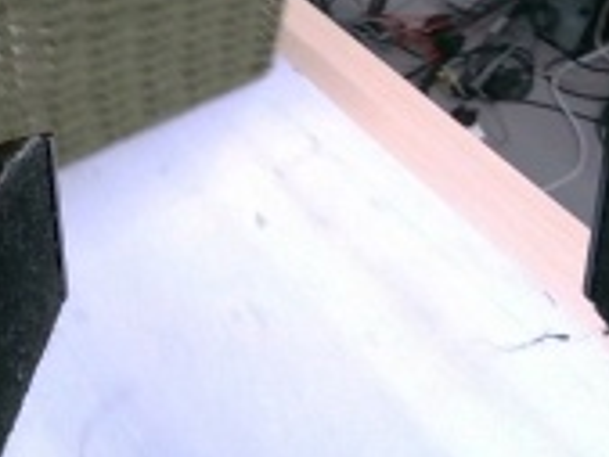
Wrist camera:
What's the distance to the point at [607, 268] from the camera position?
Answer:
10.8 centimeters.
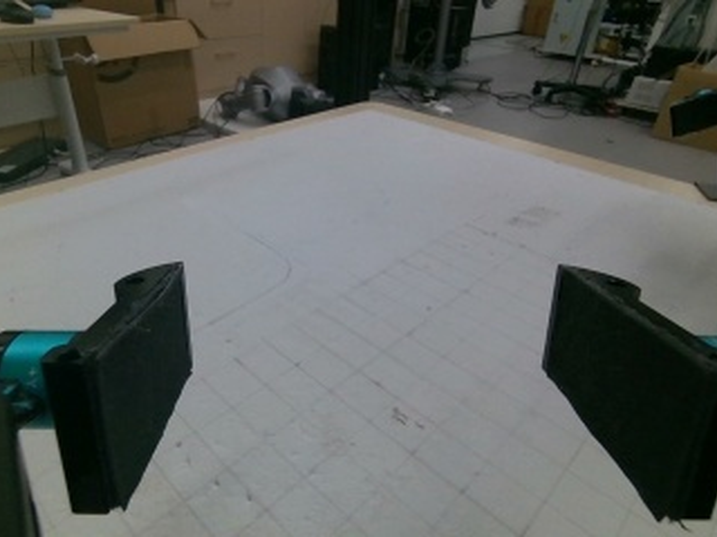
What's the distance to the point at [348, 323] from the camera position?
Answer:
26.9 centimeters.
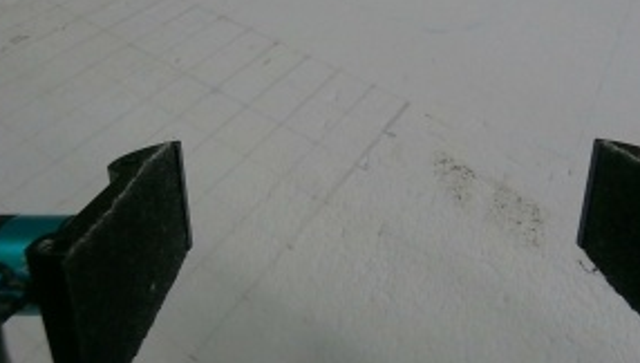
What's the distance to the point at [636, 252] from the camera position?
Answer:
8.5 centimeters.
